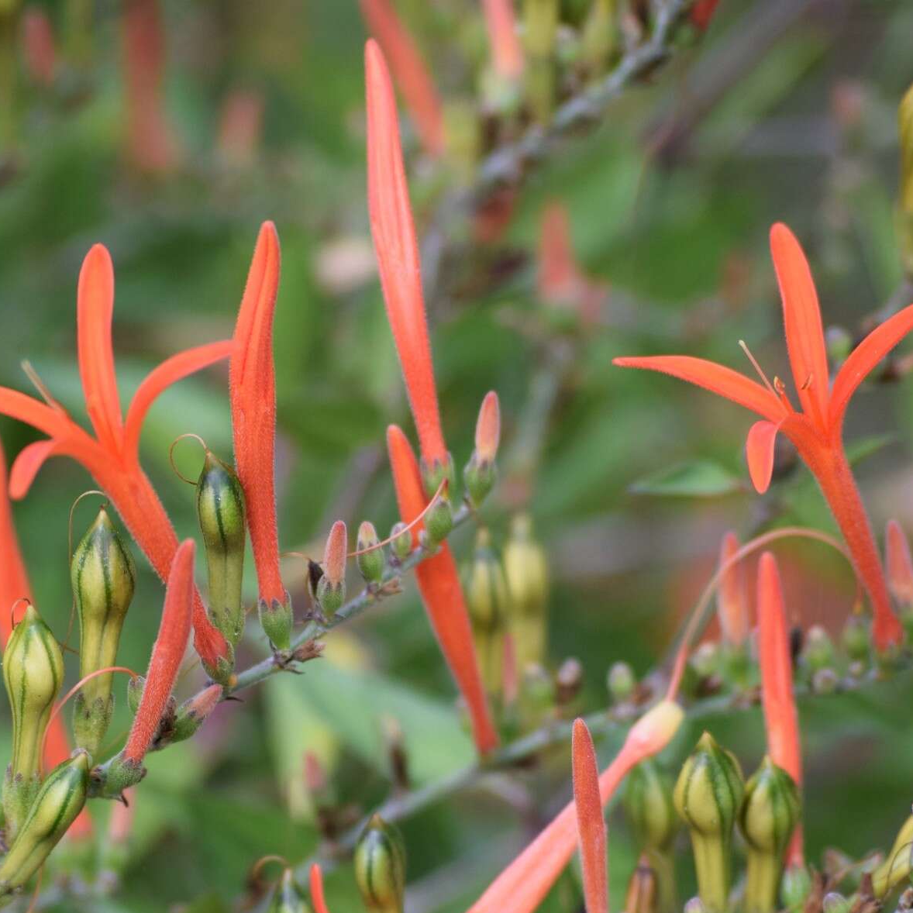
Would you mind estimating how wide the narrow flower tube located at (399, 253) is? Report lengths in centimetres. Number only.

0.4

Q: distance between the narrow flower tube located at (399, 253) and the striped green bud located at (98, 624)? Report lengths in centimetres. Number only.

4.1

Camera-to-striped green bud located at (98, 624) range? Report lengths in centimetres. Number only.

18.2

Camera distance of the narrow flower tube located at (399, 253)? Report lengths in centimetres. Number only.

18.9

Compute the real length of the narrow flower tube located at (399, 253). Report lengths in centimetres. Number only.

4.0

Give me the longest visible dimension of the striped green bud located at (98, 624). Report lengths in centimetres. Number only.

2.0

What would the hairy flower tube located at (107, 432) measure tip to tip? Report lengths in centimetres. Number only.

3.6

